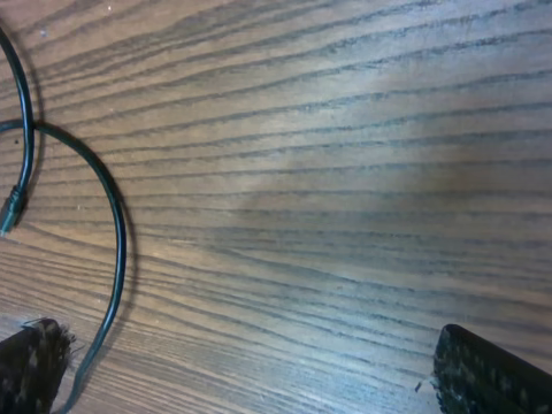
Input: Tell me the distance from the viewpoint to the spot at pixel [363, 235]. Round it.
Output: 15cm
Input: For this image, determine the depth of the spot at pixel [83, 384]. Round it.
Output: 24cm
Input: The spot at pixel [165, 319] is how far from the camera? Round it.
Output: 20cm
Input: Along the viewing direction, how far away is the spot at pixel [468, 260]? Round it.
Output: 14cm
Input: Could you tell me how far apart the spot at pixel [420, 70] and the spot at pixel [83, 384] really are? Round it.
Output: 26cm
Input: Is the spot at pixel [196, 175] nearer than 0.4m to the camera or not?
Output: yes
